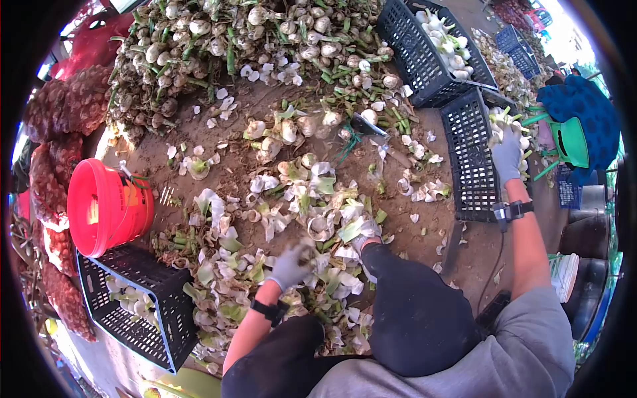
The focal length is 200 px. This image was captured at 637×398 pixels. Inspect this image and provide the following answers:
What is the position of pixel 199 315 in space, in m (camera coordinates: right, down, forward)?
(-0.338, 0.305, 0.433)

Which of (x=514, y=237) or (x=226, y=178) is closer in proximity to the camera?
(x=514, y=237)

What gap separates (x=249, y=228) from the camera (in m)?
0.533

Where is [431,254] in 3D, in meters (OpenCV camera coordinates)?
(0.379, 0.165, 0.608)

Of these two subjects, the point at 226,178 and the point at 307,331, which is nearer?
the point at 307,331

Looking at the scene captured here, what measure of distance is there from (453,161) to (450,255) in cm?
33.3

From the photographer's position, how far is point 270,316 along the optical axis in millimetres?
378

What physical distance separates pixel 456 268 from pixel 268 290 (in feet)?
2.185

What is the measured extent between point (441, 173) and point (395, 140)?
20.9 cm

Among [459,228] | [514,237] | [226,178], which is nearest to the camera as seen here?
[514,237]

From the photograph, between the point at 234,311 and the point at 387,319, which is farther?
the point at 234,311

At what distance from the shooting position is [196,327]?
1.519 feet

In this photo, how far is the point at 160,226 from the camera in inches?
19.19

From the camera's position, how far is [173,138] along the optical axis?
0.478 meters

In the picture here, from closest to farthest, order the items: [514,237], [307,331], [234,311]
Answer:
[514,237] < [307,331] < [234,311]

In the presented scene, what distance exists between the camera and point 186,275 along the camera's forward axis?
44.2 centimetres

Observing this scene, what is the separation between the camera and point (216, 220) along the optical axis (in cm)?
49.1

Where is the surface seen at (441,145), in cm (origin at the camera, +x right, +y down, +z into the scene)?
(42.3, -21.4, 59.8)

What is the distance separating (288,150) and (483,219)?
0.619 m

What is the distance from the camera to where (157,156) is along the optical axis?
1.567 ft

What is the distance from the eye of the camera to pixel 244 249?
532mm

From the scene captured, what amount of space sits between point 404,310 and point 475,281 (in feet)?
2.357

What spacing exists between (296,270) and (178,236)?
358 mm
